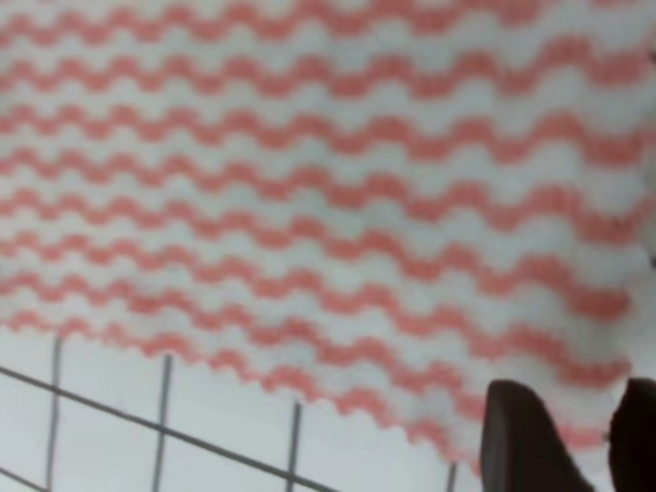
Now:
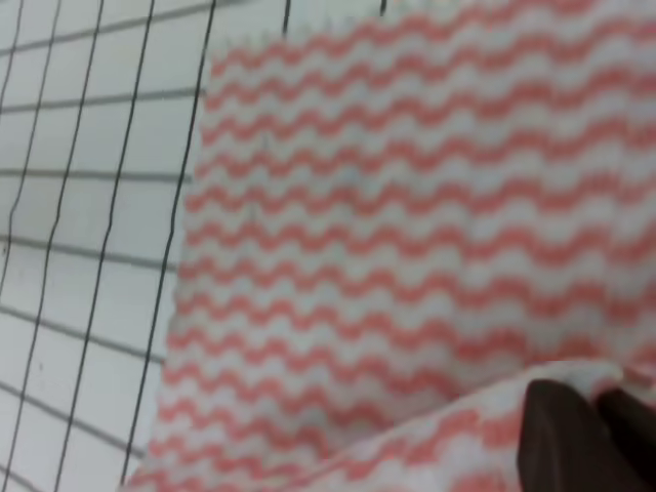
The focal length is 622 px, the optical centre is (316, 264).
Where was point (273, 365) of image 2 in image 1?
[126, 142]
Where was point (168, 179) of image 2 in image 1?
out of view
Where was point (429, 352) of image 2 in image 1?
[310, 102]
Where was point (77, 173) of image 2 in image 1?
out of view
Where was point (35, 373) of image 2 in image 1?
out of view
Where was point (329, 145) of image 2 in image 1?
out of view
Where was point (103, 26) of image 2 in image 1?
out of view
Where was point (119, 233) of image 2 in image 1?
out of view
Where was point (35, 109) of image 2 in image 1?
out of view
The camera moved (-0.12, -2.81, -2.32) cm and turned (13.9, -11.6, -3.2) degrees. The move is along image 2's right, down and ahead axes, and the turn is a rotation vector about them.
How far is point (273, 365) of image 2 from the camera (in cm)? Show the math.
Same point in image 1: (126, 142)
Lens distortion: small
With the camera's turn undone = (126, 142) rotated by (-13.9, 11.6, 3.2) degrees = (263, 290)
Parallax in y = 290 - 365 = -75 px
Pixels from centre = 290 - 264 = 26 px
Depth = (focal length * move down - pixels from centre * move ahead) / parallax = (622 * (-2.81) - 26 * (-2.32)) / (-75) = (-1747.82 - (-60.32)) / (-75) = -1687.5 / (-75) = 22.5 cm
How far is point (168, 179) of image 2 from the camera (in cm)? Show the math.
Same point in image 1: out of view, so can't triangulate
Estimated depth ≈ 28.9 cm
